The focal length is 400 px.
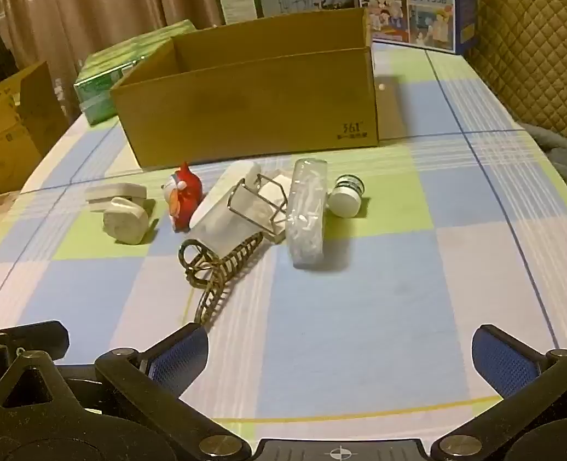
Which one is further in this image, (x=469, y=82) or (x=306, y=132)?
(x=469, y=82)

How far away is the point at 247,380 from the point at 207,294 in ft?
0.282

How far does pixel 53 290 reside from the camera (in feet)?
1.330

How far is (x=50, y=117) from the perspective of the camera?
127.5 centimetres

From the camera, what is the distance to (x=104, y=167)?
0.597 m

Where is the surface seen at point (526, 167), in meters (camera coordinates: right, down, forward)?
(0.270, -0.072, 0.397)

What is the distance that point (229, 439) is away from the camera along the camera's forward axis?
60 mm

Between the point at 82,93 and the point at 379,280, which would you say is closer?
the point at 379,280

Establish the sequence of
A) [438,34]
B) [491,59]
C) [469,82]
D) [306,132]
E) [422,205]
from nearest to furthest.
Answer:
[422,205]
[306,132]
[469,82]
[438,34]
[491,59]

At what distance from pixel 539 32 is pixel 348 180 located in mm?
688

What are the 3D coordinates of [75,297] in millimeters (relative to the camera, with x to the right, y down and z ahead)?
(-223, 70, 391)

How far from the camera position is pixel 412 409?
9.47 inches

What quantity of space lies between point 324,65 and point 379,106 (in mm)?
170

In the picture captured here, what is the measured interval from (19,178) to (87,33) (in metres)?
0.787

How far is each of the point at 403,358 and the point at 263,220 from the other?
0.181m

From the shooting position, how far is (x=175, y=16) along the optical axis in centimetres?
147.4

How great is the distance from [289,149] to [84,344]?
0.327 m

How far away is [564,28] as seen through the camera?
66.4cm

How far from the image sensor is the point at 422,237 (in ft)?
1.166

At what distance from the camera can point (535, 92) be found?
0.769 m

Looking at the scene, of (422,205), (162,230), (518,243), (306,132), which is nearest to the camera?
(518,243)

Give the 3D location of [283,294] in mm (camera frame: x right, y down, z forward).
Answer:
(0, 53, 342)

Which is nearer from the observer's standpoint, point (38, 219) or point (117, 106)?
point (117, 106)
